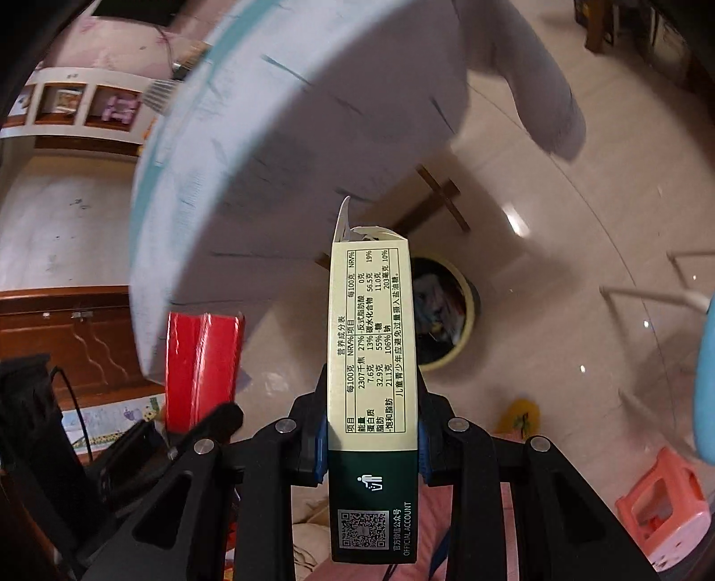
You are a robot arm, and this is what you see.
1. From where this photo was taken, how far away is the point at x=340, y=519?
8.0 centimeters
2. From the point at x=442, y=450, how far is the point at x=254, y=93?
22.0 centimeters
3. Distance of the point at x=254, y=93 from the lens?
13.2 centimeters
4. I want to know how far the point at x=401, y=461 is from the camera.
8.6 centimeters
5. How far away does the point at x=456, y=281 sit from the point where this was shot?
49.3 centimeters
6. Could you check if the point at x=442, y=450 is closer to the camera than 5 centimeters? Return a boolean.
false
